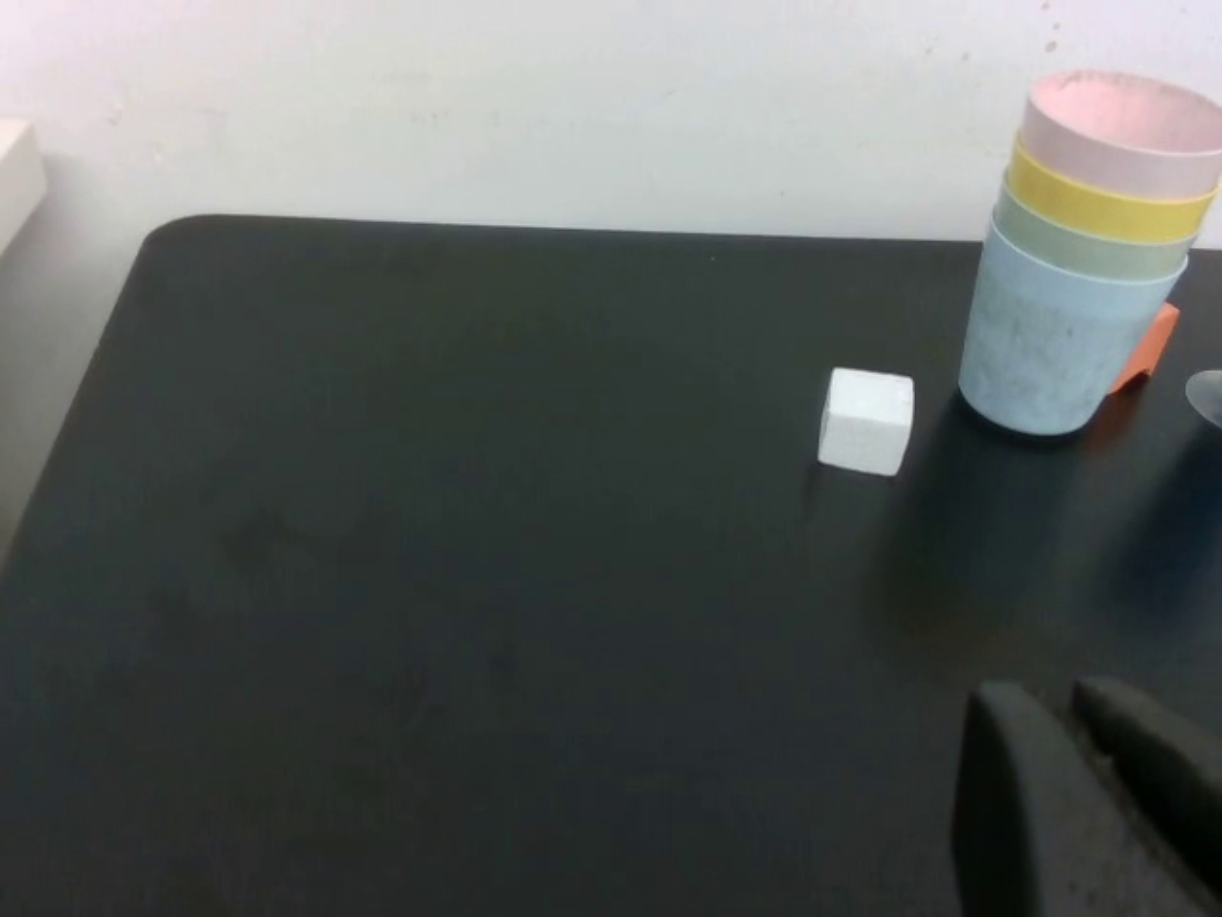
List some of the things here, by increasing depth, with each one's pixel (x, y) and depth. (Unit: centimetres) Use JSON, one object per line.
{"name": "yellow cup", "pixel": [1079, 207], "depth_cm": 43.6}
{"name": "green cup", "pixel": [1074, 251], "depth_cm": 44.9}
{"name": "pink cup", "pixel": [1116, 132], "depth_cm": 46.4}
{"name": "white cube", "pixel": [867, 417], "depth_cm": 47.6}
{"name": "light blue cup", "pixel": [1045, 344], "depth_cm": 48.0}
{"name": "white box", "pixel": [23, 186], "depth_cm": 53.7}
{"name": "orange plastic object", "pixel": [1146, 356], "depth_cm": 55.2}

